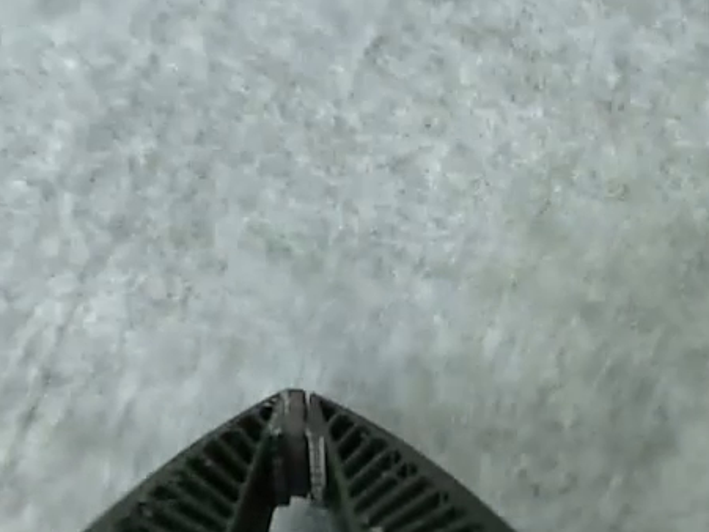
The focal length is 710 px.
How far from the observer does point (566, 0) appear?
6.76 inches

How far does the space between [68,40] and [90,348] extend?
69mm

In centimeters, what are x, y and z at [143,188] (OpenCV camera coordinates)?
(-4.4, -1.6, 15.0)

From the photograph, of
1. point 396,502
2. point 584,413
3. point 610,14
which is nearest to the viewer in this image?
point 396,502

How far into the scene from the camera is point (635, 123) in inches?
6.49

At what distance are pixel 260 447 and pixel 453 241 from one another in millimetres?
65

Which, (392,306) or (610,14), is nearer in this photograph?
(392,306)

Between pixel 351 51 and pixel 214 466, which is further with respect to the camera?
pixel 351 51

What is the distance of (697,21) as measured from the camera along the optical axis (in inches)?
6.80

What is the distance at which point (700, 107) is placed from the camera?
6.58 inches

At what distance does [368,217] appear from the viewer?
0.153 m

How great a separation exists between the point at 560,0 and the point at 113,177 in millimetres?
110

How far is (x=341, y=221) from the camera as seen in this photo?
152 millimetres

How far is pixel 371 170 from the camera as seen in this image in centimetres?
15.5

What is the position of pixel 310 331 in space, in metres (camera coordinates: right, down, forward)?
(-0.009, 0.013, 0.146)

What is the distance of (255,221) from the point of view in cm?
15.0

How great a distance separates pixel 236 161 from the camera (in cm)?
15.3

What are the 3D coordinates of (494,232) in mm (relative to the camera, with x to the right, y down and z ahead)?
(30, -7, 154)

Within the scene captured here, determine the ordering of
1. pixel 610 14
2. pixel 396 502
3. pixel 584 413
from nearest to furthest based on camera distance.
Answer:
pixel 396 502
pixel 584 413
pixel 610 14

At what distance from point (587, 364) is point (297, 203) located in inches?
2.73

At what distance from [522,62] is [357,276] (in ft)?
0.208

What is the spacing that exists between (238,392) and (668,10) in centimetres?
13.3

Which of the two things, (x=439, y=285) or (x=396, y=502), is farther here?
(x=439, y=285)
